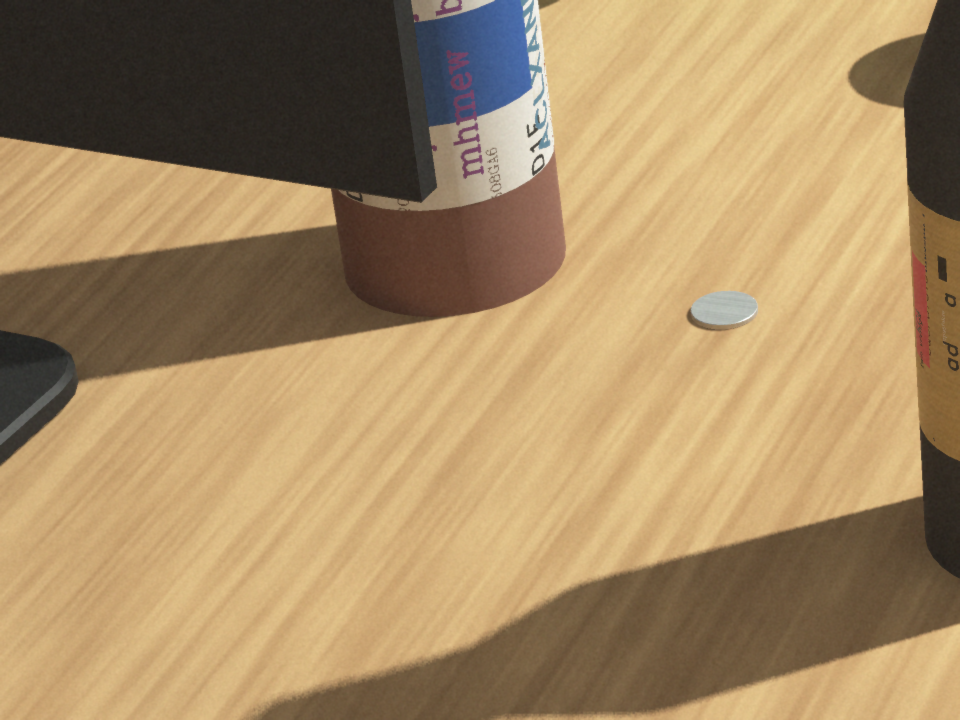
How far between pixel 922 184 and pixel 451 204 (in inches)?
8.99

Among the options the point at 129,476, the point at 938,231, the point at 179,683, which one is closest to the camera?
the point at 938,231

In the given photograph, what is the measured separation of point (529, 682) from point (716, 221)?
258mm

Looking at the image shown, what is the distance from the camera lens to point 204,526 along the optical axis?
2.991 ft

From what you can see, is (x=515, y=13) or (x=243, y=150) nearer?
(x=243, y=150)

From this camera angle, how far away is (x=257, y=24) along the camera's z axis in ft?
2.526

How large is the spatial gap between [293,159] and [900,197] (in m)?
0.314

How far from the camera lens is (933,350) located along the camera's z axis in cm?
81.3

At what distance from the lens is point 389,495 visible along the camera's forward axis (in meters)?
0.914

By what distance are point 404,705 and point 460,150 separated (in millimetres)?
218

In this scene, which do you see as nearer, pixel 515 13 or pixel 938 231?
pixel 938 231

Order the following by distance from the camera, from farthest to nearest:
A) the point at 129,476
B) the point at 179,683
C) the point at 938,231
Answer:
the point at 129,476 > the point at 179,683 > the point at 938,231

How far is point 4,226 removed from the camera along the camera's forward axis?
109.5 centimetres

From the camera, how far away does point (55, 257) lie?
107.0 cm

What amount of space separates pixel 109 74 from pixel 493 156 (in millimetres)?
202

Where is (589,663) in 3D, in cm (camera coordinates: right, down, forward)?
(3.0, 8.3, 83.1)

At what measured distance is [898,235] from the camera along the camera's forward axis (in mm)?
1014

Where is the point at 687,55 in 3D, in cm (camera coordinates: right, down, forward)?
(7.8, -11.5, 115.0)

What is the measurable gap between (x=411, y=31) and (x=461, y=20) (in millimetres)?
197

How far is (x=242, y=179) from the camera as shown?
110.5 cm

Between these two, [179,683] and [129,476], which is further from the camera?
[129,476]

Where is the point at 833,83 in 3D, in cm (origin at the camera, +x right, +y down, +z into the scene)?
(13.0, -10.1, 111.5)

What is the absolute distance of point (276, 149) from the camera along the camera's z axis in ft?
2.587
